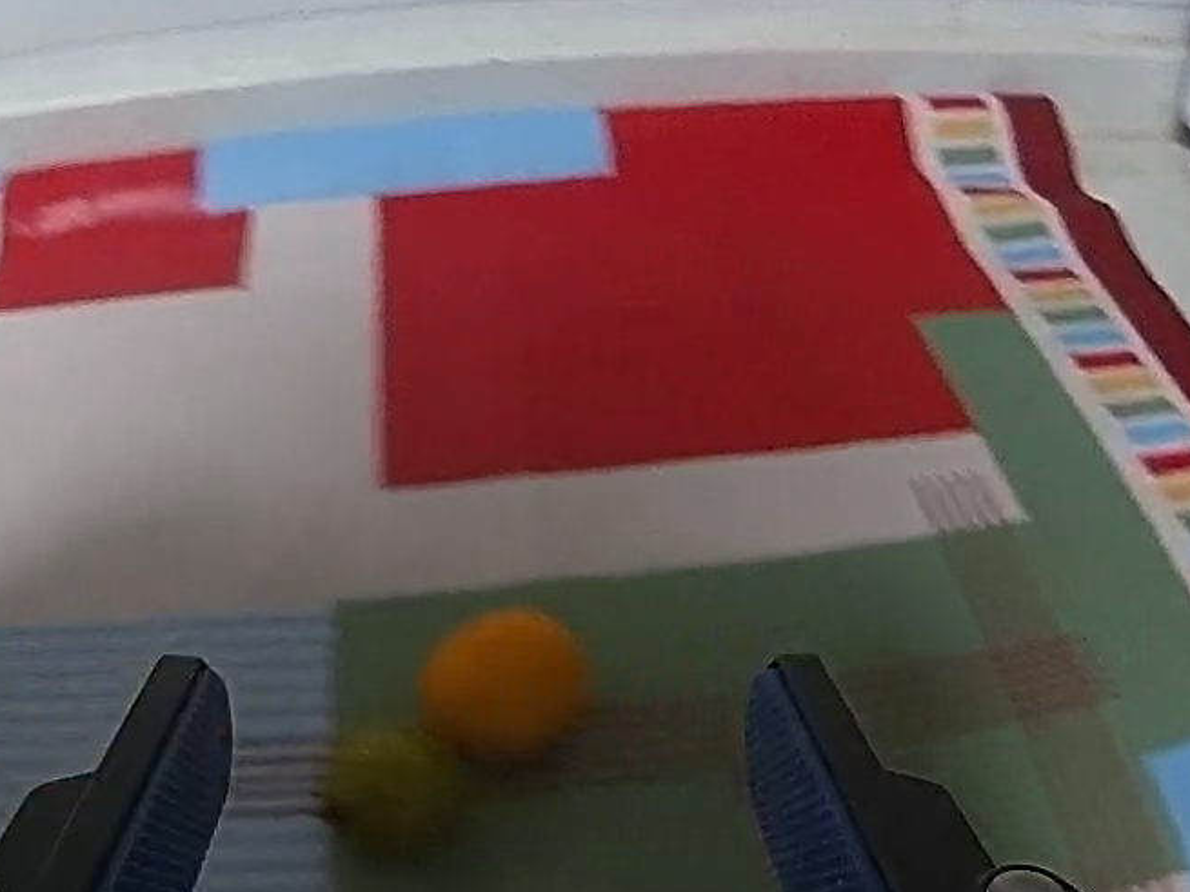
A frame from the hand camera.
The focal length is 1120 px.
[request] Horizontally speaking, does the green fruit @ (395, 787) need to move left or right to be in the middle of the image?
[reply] right
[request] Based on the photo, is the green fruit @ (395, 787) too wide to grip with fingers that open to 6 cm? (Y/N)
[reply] N
